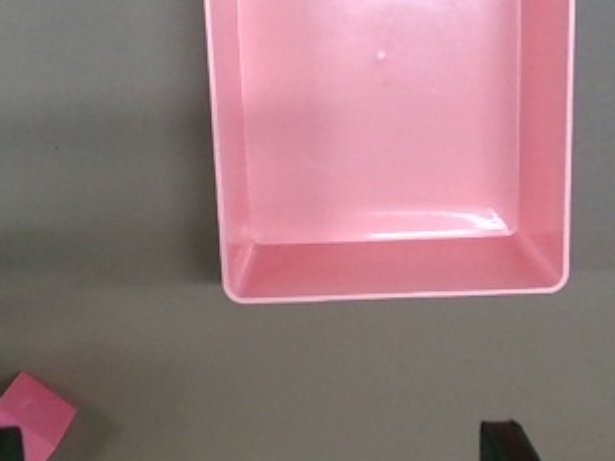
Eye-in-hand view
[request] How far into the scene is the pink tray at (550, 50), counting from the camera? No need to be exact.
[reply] 52cm.
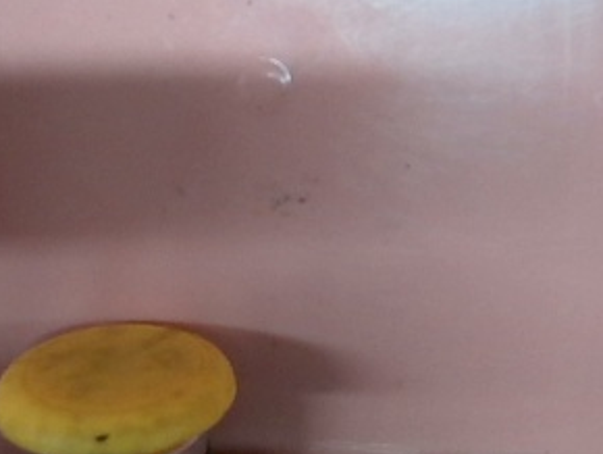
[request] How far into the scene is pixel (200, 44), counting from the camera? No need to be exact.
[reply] 13cm.
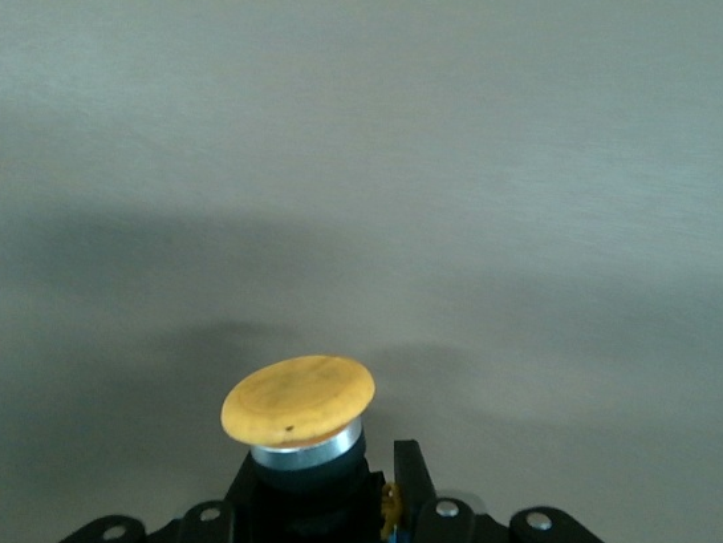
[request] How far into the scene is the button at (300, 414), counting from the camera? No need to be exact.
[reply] 12cm.
